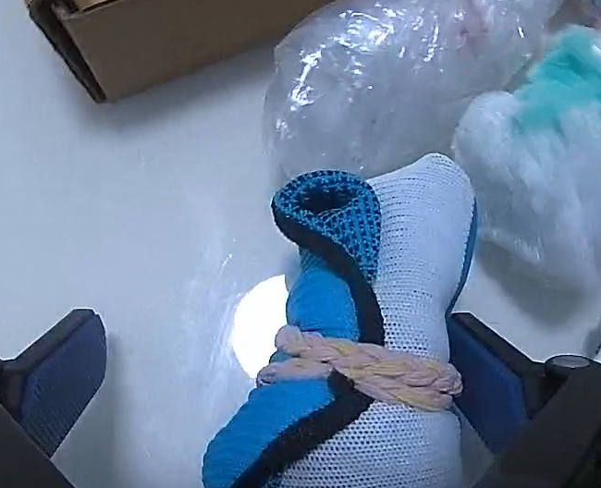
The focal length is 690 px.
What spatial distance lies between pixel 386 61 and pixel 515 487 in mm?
99

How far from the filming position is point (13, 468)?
0.236 ft

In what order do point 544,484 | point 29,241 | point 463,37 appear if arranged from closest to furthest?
point 544,484 → point 463,37 → point 29,241

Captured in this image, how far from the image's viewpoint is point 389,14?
14.3cm

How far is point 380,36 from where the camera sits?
0.468 feet

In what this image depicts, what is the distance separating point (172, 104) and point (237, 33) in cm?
2.6

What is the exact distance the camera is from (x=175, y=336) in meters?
0.16

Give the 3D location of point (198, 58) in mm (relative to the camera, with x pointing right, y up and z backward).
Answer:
(-26, 48, -173)

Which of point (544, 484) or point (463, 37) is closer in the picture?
point (544, 484)

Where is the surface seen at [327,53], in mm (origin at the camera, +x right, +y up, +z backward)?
(6, 40, -142)

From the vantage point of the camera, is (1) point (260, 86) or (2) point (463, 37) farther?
(1) point (260, 86)

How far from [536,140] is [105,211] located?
0.10 metres

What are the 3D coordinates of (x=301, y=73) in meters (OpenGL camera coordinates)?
(0.000, 0.036, -0.142)

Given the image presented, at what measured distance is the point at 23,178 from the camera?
0.17m

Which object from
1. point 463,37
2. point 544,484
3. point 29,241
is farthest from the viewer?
point 29,241

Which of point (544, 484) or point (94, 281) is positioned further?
point (94, 281)

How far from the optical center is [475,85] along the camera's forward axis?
151 mm

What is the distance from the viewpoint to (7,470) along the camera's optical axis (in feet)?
0.23

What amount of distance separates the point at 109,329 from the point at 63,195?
38 mm

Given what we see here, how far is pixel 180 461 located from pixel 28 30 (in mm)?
129

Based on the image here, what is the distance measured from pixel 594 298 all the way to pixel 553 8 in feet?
0.23

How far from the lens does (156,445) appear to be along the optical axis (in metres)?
0.15

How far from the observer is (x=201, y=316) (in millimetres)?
162
